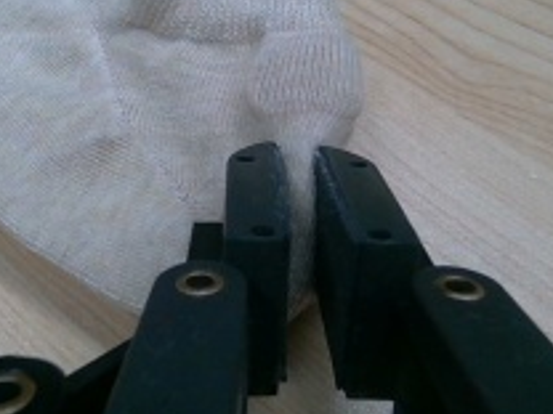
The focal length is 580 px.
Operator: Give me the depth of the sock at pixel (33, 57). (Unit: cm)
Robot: 13 cm.
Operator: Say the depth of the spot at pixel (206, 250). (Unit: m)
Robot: 0.08 m.
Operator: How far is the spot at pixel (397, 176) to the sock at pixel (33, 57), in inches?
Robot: 3 in.
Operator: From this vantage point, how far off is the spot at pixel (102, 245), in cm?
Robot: 10 cm.
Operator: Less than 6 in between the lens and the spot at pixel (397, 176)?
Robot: Yes.
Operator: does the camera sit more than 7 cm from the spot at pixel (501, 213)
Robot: Yes.
